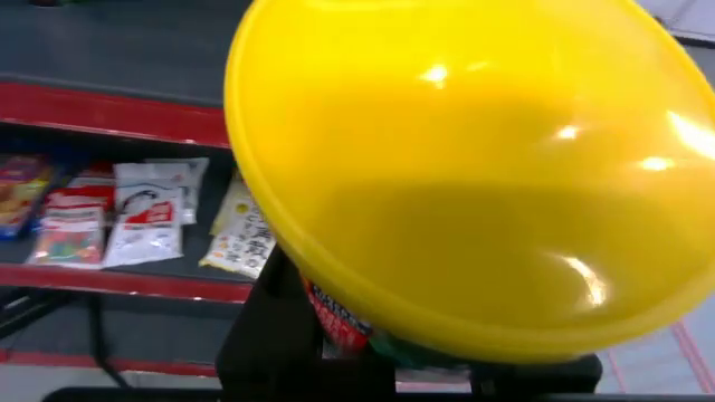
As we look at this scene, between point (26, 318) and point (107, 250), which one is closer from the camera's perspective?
point (107, 250)

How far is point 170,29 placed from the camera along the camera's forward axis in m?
0.483

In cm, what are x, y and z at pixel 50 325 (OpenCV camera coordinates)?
(-81.4, 33.5, 99.5)

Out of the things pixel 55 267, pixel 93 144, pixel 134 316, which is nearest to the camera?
pixel 55 267

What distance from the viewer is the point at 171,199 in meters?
0.748

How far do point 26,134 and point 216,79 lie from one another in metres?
0.702

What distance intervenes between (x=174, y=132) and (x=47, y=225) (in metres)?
0.516

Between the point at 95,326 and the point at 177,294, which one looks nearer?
the point at 177,294

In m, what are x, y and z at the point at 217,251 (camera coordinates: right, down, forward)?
(-0.264, 0.098, 0.713)

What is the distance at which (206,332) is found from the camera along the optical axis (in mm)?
1005

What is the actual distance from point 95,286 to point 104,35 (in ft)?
1.555

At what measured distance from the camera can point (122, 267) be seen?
2.280 ft

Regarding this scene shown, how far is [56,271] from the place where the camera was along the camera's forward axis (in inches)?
27.05

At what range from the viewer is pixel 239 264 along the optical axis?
70.7 centimetres

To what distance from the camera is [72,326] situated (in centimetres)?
99.6

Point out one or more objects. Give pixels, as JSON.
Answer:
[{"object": "broad yellow lid", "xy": [469, 168]}]

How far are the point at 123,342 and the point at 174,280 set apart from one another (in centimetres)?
45.2

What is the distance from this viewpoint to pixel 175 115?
15.14 inches
